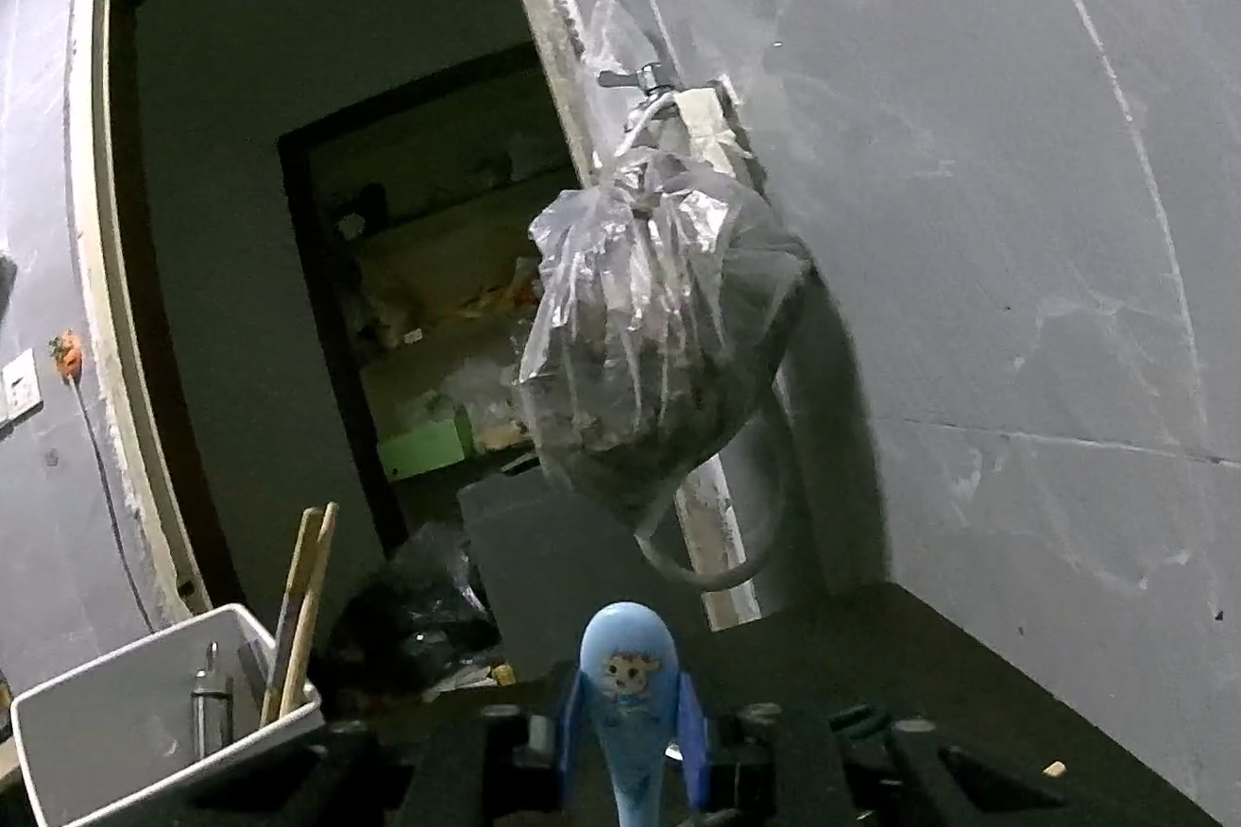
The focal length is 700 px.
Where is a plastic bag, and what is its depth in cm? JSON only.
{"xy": [673, 276], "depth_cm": 45.6}
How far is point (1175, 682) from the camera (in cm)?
20.5
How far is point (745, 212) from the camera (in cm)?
46.3
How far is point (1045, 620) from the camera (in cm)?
30.9
